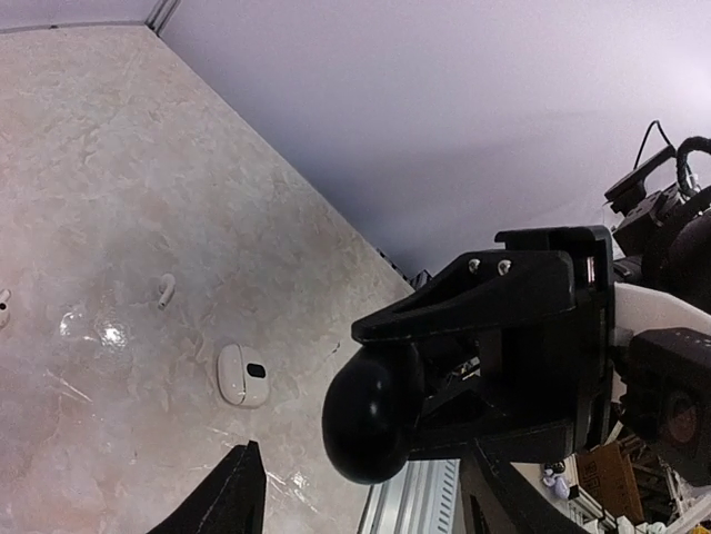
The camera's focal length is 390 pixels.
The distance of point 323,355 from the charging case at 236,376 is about 13.3 cm.
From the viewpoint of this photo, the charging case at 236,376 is 30.1 cm away.
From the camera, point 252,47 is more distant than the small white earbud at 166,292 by 30.6 cm.
